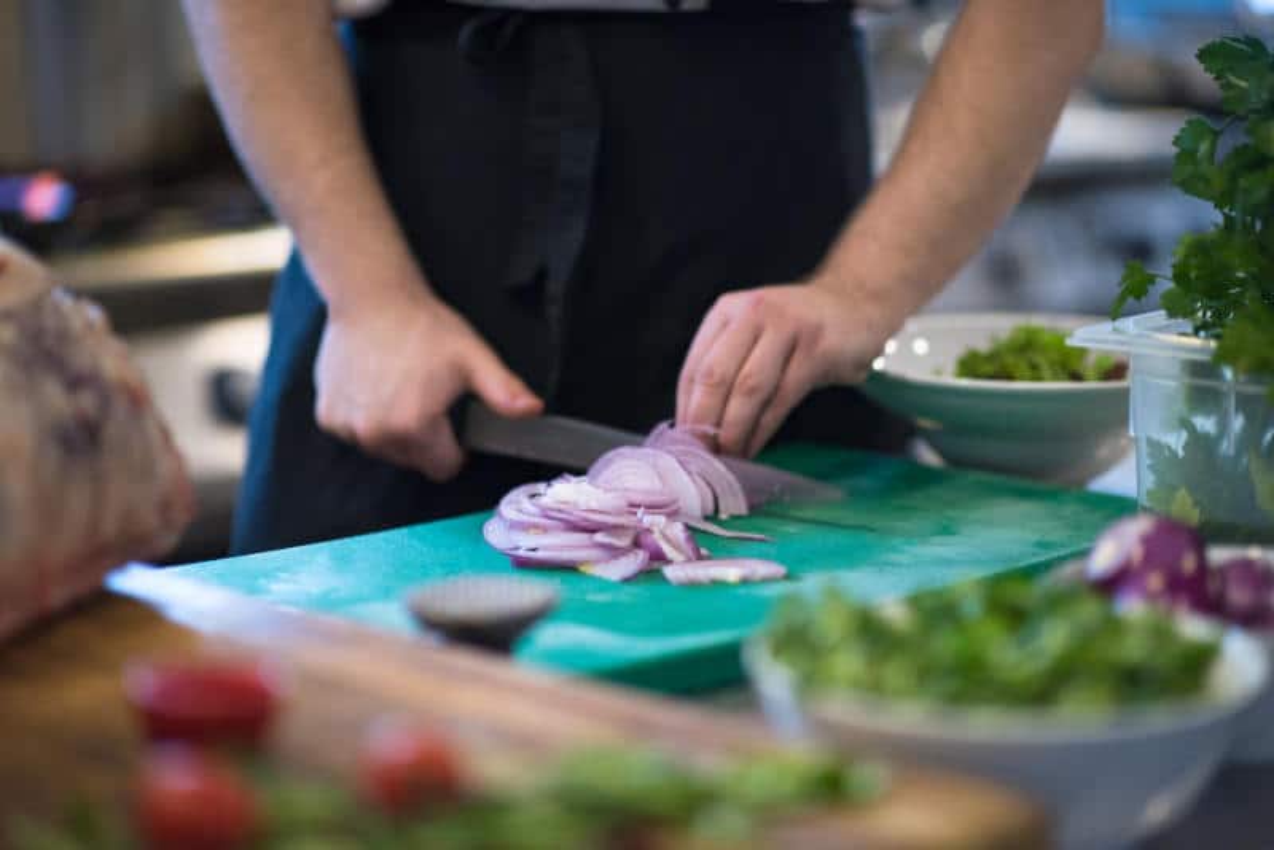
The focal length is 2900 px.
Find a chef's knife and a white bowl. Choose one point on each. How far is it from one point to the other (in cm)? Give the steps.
Chef's knife: pixel (604, 438), depth: about 149.7 cm
White bowl: pixel (1000, 406), depth: about 153.6 cm
Offset across the image: about 21.0 cm
Depth offset = 153.6 - 149.7 = 3.9 cm
Straight-line distance = sqrt(offset across the image^2 + depth offset^2) = sqrt(21.0^2 + 3.9^2) = 21.4 cm
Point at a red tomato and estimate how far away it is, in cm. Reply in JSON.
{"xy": [203, 699], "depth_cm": 100.9}
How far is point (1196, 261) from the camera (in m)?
1.26
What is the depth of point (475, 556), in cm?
137.0
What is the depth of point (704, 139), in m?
1.59
